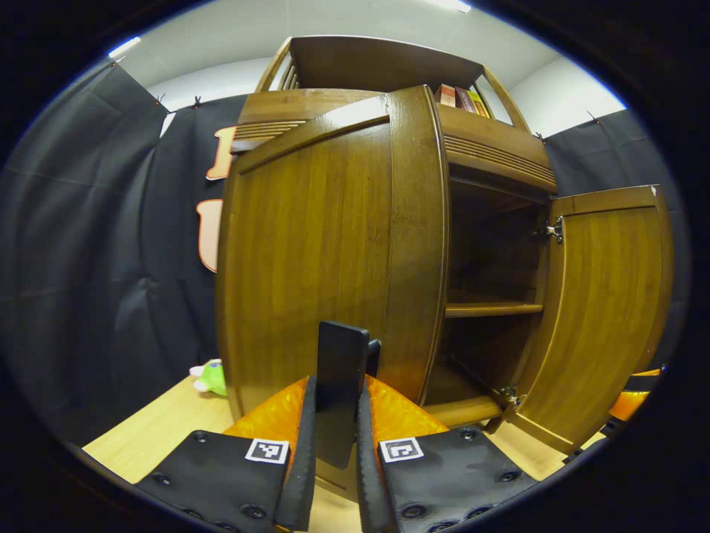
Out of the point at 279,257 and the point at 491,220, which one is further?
the point at 491,220

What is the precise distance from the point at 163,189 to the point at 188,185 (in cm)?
11.9

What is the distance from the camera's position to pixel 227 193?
28.9cm

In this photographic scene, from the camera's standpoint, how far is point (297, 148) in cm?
22.8

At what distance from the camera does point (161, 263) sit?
2.373 feet

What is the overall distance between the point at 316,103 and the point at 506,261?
0.550 m

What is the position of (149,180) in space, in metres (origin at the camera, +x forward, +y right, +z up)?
(0.653, -0.851, 0.428)

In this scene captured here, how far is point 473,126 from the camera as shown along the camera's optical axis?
1.012ft

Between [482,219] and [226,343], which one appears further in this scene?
[482,219]

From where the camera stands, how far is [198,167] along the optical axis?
76.1 centimetres

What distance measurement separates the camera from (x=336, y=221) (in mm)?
204

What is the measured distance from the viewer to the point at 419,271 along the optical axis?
156 millimetres

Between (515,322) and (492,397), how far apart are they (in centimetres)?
21.4

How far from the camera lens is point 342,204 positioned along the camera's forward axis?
200 millimetres

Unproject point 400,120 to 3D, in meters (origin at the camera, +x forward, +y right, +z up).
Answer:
(0.157, 0.041, 0.135)

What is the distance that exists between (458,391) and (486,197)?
51.8 centimetres

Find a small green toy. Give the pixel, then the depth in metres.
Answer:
(211, 375), 0.484 metres

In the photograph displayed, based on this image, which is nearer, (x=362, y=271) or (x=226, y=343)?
(x=362, y=271)
